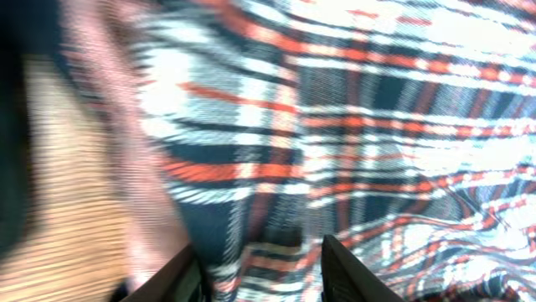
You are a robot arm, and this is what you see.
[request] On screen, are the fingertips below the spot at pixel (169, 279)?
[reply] No.
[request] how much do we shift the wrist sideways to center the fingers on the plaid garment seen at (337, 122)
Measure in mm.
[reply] Right 36mm.
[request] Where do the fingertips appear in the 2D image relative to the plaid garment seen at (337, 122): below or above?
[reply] Below.
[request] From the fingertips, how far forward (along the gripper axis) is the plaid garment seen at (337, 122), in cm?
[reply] 6.2cm.
